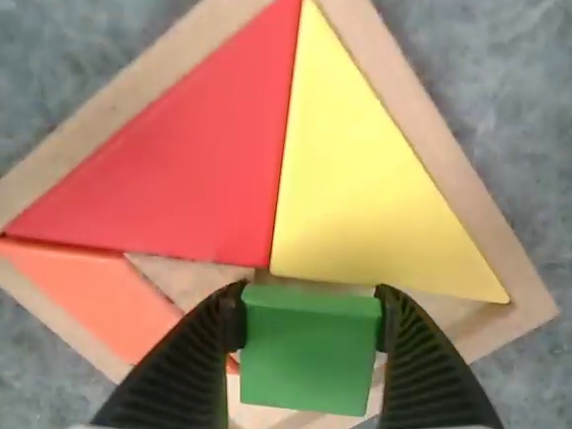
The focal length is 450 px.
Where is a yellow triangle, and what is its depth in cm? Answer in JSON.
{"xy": [363, 218], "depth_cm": 11.4}
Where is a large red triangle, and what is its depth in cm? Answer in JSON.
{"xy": [181, 186], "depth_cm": 10.8}
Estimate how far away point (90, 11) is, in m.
0.103
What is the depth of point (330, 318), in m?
0.109
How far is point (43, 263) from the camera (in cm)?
11.6
